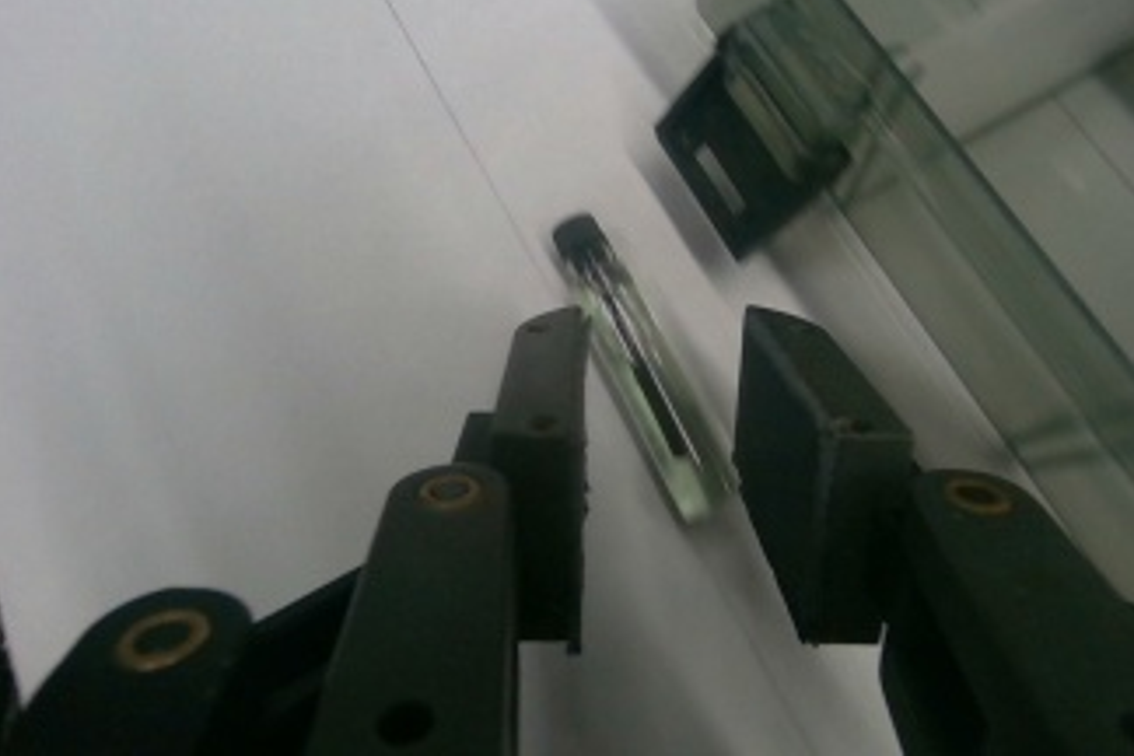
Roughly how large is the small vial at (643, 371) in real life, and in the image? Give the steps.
True span ≈ 5.3 cm
Endpoints: (568, 220), (713, 511)
Apparent span = √((713 - 568)² + (511 - 220)²) = 325 px
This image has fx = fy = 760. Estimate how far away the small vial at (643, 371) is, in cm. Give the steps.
Distance from the camera = focal length · true span / apparent span = 760 · 5.3 / 325 = 12.4 cm
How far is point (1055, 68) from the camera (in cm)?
11.9
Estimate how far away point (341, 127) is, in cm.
14.4
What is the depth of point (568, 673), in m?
0.12
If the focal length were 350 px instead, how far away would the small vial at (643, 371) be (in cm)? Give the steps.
Distance from the camera = focal length · true span / apparent span = 350 · 5.3 / 325 = 5.7 cm
